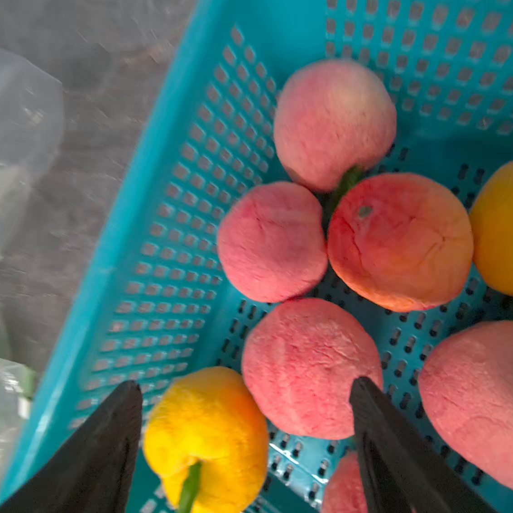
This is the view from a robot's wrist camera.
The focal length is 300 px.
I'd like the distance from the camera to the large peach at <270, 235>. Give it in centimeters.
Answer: About 16.1 cm.
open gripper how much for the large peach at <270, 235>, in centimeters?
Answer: Something like 6.0 cm.
